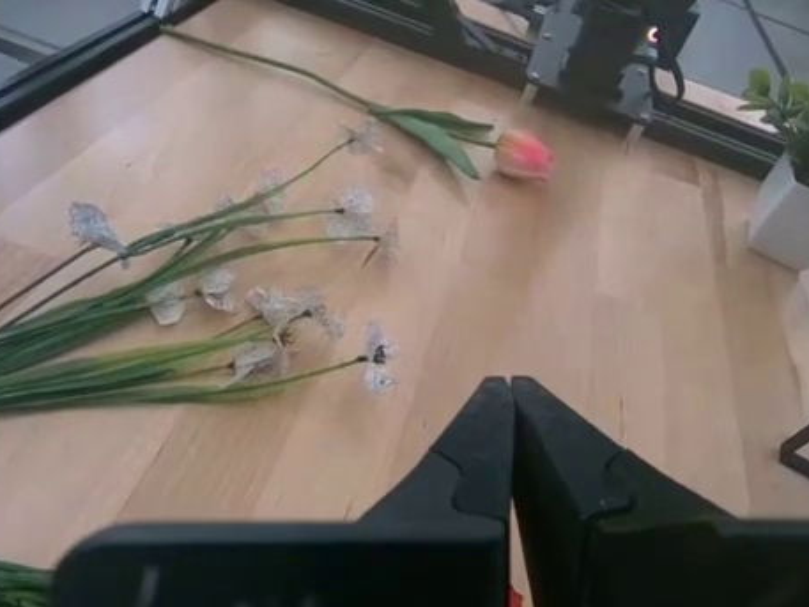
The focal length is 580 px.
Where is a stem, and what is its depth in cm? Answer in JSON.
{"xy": [170, 32], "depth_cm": 46.1}
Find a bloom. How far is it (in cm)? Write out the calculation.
Location: (524, 160)
Edges: (496, 150), (552, 160)
Size in pixels = √((552 − 496)² + (160 − 150)²) = 57 px
Physical size ≈ 4.2 cm
Depth = focal length × physical size / size in pixels = 580 × 4.2 / 57 = 42.7 cm
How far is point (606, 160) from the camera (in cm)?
50.3
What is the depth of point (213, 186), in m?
0.354
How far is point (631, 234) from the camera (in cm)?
43.8
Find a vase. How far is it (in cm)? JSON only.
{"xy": [797, 236], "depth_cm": 43.8}
